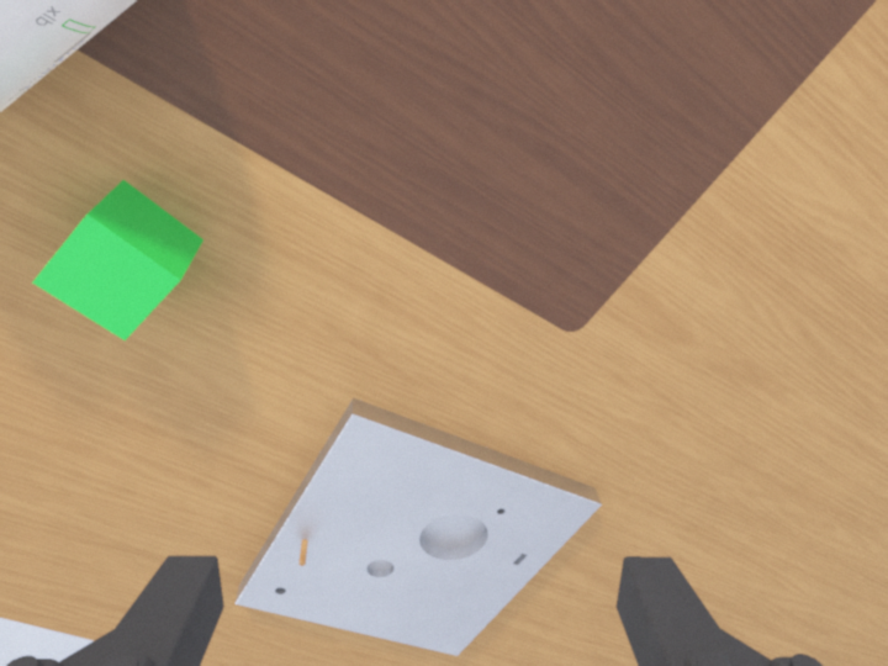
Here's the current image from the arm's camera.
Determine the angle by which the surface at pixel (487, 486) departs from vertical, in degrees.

90 deg.

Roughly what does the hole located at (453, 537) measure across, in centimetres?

4.6 cm.

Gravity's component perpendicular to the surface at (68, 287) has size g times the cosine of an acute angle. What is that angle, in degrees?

0 deg.

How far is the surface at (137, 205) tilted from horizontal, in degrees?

90 deg.

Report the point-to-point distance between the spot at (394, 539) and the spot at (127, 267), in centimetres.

24.0 cm.

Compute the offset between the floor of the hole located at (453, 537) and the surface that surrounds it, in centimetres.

1.0 cm.

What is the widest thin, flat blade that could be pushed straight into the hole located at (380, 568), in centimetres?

1.9 cm.

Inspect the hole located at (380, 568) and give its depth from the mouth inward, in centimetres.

0.5 cm.

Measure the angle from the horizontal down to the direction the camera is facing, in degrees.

57 deg.

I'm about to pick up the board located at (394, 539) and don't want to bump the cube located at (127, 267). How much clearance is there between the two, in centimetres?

11.7 cm.

